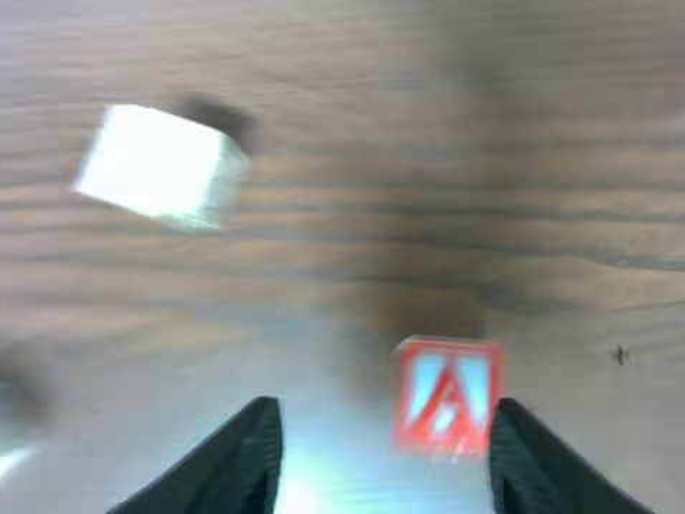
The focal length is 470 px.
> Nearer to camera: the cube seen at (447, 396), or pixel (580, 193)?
cube seen at (447, 396)
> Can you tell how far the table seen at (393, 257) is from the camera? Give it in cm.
17.3
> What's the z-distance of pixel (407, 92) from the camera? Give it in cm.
18.3
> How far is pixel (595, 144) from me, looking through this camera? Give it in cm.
17.0
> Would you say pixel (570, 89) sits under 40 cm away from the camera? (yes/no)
Yes.
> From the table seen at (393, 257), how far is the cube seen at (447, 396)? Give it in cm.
5.7
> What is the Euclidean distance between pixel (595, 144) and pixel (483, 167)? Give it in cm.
4.4
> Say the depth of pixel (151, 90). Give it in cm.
19.6
